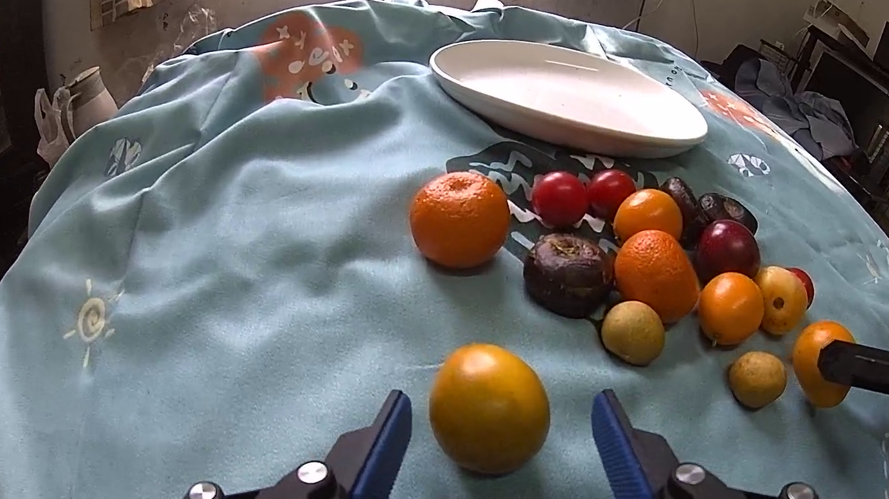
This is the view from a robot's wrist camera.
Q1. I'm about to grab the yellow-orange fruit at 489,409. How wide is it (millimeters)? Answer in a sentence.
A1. The yellow-orange fruit at 489,409 has a width of 40 millimeters.

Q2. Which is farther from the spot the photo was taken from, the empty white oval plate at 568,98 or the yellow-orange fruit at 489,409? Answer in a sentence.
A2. In this photo, of the empty white oval plate at 568,98 and the yellow-orange fruit at 489,409, the more distant one is the empty white oval plate.

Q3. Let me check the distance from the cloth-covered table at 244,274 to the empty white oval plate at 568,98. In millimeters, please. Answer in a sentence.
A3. From the cloth-covered table at 244,274 to the empty white oval plate at 568,98 it is 320 millimeters.

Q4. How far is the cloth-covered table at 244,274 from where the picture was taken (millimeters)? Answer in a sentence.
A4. From where the picture was taken, the cloth-covered table at 244,274 is about 157 millimeters away.

